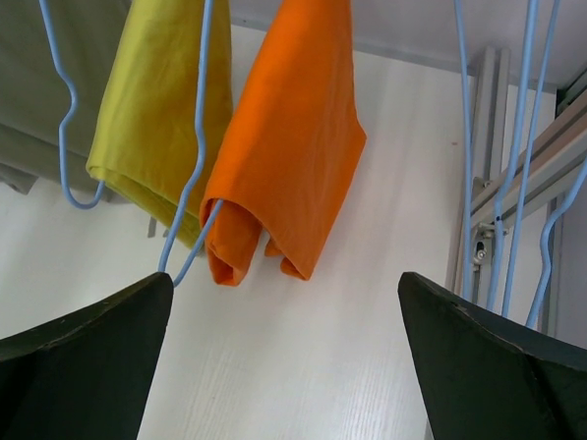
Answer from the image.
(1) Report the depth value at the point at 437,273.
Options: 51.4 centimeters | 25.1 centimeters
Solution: 51.4 centimeters
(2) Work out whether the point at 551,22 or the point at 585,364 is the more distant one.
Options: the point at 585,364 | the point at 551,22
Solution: the point at 551,22
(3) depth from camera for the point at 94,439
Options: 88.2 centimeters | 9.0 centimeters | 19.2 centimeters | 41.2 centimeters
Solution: 9.0 centimeters
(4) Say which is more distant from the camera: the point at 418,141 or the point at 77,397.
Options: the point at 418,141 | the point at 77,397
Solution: the point at 418,141
